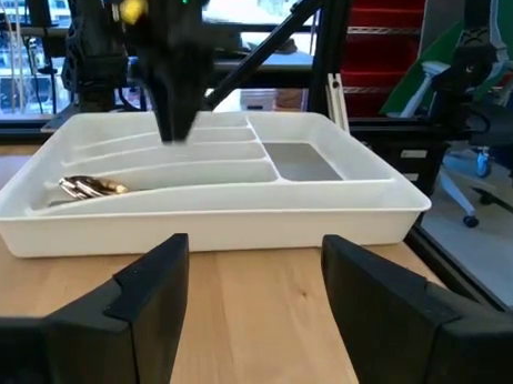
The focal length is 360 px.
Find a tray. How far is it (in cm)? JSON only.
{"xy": [211, 224], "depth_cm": 31.1}
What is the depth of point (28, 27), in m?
0.861
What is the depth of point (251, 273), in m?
0.307
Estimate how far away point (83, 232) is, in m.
0.301
